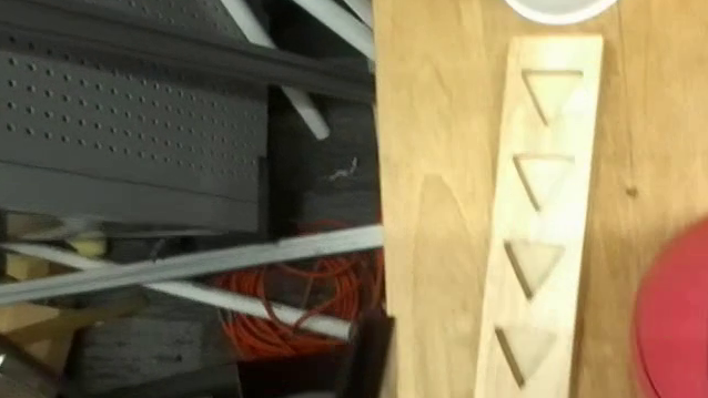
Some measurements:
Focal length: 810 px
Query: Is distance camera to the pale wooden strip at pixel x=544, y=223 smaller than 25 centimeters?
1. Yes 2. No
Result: 2. No
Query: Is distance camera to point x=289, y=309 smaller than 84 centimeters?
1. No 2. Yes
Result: 1. No
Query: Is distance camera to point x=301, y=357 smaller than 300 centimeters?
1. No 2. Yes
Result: 2. Yes
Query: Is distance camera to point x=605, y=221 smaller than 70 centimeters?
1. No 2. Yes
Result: 2. Yes
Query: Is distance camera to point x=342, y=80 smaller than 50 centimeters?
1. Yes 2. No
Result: 2. No
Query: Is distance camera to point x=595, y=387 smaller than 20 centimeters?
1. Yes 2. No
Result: 2. No
